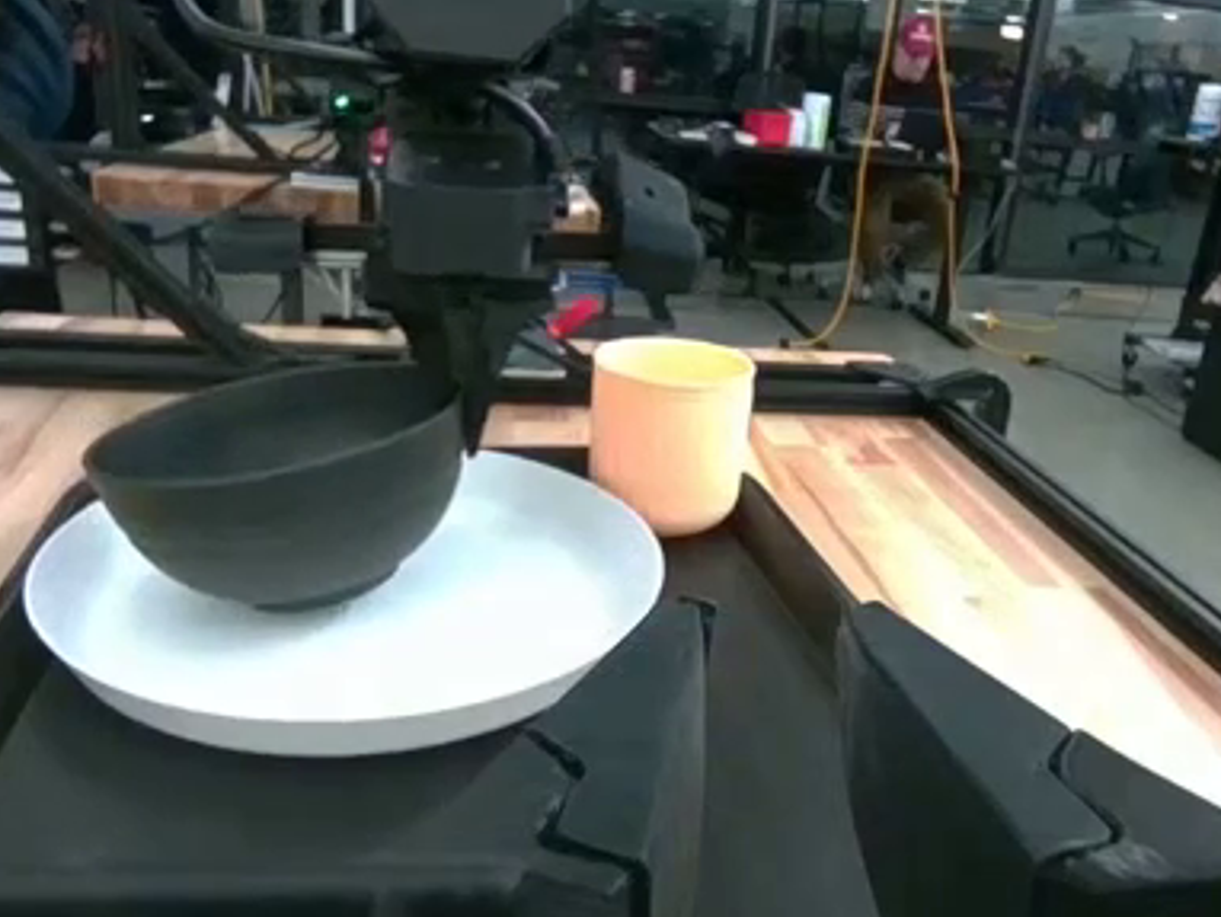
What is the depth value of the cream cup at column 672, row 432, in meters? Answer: 0.537 m
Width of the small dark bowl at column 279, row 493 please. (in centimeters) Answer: 13.2 cm
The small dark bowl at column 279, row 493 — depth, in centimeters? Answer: 36.0 cm
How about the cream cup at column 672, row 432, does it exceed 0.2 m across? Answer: no
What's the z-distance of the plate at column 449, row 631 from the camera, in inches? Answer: 17.1 in
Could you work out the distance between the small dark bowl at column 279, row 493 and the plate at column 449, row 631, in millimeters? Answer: 102 mm
